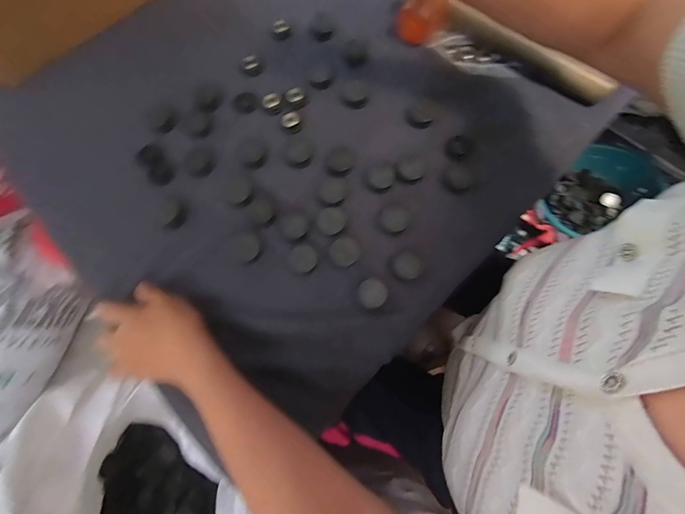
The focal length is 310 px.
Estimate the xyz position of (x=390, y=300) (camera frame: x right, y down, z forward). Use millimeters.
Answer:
(55, 49, 355)

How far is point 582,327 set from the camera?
20.9 cm

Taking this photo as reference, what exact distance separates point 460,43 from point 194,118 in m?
0.39

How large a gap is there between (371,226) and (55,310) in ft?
2.62

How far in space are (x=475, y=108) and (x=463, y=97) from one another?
0.076 ft

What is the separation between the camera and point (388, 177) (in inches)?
15.38

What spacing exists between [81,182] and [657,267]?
26.25 inches

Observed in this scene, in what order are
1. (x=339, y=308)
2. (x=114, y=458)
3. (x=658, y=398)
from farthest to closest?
(x=114, y=458)
(x=339, y=308)
(x=658, y=398)

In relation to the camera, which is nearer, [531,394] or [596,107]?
[531,394]

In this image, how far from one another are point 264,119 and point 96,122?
11.06 inches

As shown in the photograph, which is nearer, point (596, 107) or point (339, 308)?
point (339, 308)

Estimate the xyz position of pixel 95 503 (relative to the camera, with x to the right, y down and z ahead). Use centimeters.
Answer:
(-44.8, 44.7, 56.4)

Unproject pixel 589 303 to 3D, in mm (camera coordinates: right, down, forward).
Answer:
(168, 32, 211)

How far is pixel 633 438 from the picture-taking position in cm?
15.5

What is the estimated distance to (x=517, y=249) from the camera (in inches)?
29.16

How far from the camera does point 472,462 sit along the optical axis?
0.24 meters

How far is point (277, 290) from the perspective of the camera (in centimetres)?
36.1

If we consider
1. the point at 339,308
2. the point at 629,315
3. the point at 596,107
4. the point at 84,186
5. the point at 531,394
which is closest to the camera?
the point at 629,315

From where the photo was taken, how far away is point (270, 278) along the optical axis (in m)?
0.36

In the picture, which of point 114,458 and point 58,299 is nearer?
point 114,458

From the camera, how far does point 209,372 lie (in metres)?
0.30

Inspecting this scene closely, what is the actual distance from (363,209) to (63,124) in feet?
1.53

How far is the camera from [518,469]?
0.683 ft
